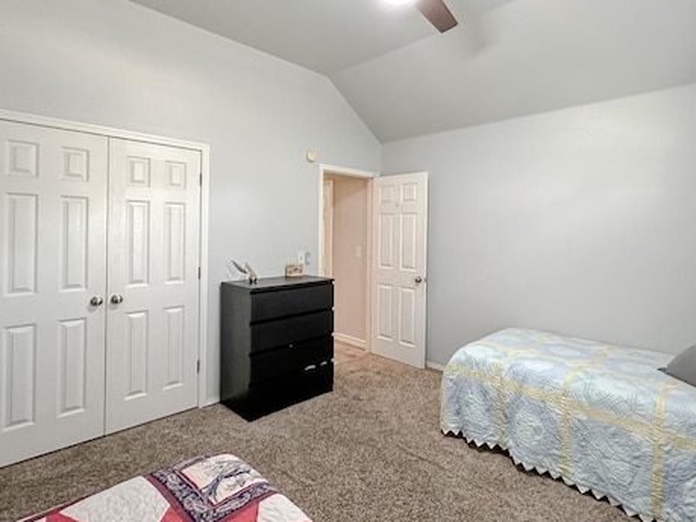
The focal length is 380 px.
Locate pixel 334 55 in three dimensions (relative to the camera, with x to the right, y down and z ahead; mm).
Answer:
(-110, -1824, 3267)

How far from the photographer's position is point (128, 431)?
113 inches

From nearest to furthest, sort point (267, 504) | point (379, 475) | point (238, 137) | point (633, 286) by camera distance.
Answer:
point (267, 504) < point (379, 475) < point (633, 286) < point (238, 137)

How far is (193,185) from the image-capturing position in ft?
9.91

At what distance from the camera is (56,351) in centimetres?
261

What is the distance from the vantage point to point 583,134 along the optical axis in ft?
9.38

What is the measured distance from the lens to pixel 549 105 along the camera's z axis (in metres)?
2.98

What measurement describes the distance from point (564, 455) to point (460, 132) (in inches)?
112

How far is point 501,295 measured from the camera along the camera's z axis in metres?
3.49

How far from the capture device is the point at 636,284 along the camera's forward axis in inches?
105

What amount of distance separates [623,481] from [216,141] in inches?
135

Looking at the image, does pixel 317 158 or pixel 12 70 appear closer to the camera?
pixel 12 70

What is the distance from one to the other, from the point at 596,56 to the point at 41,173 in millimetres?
3686

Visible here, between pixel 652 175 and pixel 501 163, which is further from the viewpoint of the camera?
pixel 501 163

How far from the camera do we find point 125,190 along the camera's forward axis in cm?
275

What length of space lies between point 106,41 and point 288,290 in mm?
2101

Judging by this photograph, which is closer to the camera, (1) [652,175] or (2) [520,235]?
(1) [652,175]

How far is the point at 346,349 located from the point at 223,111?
2871mm

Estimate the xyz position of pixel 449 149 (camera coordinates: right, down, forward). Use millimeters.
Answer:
(1053, -1158, 3769)

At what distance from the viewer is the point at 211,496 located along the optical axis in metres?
1.20

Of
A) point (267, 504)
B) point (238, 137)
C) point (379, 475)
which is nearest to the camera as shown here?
point (267, 504)

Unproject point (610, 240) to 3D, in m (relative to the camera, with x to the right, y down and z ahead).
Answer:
(2.04, -0.17, 2.78)

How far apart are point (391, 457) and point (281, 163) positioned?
251 centimetres
